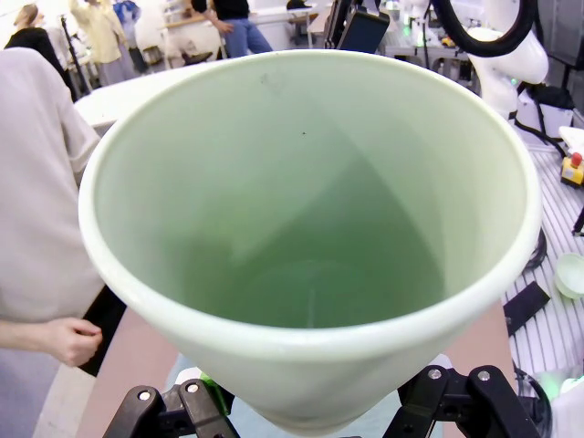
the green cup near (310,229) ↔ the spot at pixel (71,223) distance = 0.558 m.
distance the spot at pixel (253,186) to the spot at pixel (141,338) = 0.441 m.
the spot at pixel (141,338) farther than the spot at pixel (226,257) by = 0.328 m.
